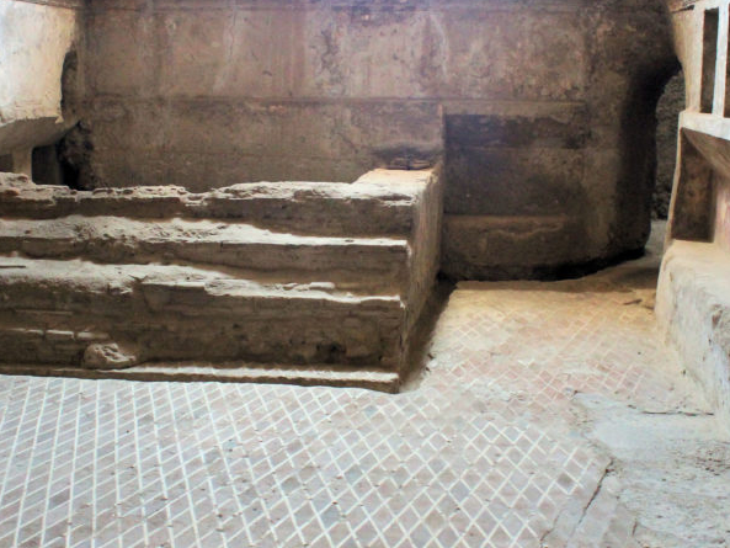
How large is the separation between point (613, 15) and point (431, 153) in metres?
1.88

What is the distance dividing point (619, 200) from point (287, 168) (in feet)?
9.65

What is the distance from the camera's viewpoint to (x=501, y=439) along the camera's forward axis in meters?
4.26

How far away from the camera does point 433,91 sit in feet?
25.1

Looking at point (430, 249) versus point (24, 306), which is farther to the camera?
point (430, 249)

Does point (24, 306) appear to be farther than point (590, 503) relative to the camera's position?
Yes

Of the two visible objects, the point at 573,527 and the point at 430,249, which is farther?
the point at 430,249

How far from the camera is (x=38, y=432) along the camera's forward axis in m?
4.27

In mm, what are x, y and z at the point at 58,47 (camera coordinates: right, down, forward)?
(-2557, -1890, 7285)

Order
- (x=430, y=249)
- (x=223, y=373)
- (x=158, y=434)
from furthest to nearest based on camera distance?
(x=430, y=249)
(x=223, y=373)
(x=158, y=434)

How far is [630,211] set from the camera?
7.95 meters

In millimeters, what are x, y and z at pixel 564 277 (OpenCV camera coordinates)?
(1770, 30, 7942)

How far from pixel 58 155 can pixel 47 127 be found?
687 millimetres

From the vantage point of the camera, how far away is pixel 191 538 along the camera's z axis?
11.0 ft

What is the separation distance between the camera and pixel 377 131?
7.73 meters

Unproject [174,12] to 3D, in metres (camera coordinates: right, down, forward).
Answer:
(-1.68, -2.30, 7.70)

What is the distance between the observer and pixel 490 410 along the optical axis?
459 centimetres

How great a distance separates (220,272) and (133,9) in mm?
3478

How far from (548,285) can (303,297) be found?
110 inches

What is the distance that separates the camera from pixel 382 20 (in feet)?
24.9

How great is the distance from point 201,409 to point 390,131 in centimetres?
382

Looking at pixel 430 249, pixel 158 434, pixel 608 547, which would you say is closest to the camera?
pixel 608 547

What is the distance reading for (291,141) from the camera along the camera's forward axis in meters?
7.83
